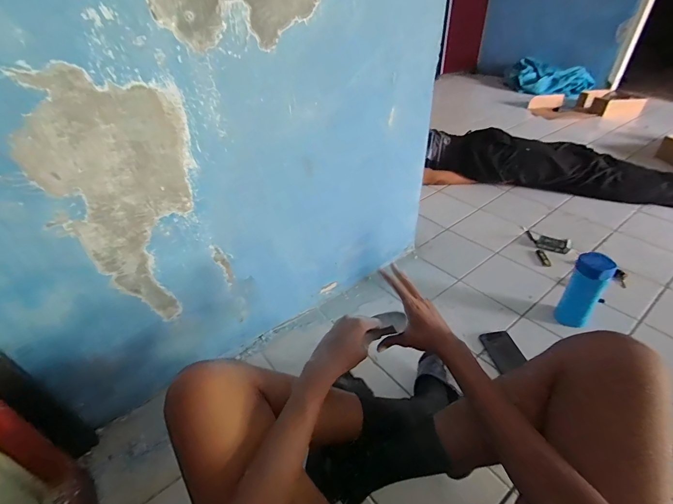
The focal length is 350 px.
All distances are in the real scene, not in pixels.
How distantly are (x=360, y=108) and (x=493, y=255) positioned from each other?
711mm

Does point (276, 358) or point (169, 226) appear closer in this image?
point (169, 226)

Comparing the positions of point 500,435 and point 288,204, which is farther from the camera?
point 288,204

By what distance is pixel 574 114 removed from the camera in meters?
2.337

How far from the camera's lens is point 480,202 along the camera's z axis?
1.513 metres

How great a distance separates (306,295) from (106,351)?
484 mm

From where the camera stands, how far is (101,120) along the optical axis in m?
0.497

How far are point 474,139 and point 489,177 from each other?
0.184 meters

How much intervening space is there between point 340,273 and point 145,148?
621 millimetres

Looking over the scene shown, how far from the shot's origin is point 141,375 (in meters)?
0.783

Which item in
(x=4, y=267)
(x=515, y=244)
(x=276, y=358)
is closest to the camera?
(x=4, y=267)

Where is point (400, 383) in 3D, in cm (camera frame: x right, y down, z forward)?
(14.7, 30.1, 79.1)

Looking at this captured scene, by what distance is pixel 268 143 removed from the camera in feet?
2.247

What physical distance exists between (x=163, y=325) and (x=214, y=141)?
1.386ft

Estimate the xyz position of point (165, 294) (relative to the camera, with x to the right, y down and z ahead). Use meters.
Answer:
(-0.350, 0.088, 0.706)

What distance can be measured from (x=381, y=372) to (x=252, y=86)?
67.4 cm

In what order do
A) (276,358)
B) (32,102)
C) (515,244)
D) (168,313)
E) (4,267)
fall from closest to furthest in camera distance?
1. (32,102)
2. (4,267)
3. (168,313)
4. (276,358)
5. (515,244)

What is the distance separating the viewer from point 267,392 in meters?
0.513

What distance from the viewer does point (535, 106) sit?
2.417 metres

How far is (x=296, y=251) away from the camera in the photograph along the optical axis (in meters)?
0.877

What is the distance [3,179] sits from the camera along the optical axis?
18.22 inches

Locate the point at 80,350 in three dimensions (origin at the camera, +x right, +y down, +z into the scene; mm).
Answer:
(-496, 192, 669)
